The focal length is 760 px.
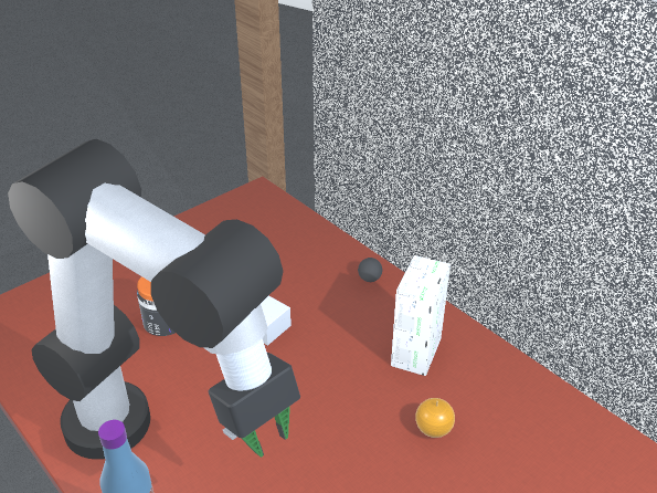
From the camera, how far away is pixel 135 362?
1.30m

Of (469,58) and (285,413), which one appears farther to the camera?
(469,58)

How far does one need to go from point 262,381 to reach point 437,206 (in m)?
0.80

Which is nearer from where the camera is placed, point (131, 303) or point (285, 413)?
point (285, 413)

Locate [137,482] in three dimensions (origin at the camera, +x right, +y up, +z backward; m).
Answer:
(-0.234, -0.289, -0.939)

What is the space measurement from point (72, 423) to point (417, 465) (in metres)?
0.52

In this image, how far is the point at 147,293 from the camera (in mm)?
1288

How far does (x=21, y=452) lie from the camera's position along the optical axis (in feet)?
7.12

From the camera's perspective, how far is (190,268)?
0.79 m

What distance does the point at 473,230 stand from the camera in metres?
1.53

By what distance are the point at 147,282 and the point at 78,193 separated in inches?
19.23

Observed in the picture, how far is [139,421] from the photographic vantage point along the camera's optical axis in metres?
1.16

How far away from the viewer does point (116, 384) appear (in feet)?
3.65

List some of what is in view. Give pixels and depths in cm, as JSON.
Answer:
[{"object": "bottle", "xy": [123, 470], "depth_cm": 92.4}, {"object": "ball", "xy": [370, 270], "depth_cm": 142.9}, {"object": "box", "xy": [420, 314], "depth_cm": 119.5}]

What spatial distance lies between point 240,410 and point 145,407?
14.27 inches

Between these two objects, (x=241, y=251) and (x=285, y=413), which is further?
(x=285, y=413)

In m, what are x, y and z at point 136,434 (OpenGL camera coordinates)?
(-0.289, -0.283, -1.150)

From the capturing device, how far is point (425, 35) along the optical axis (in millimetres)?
1409
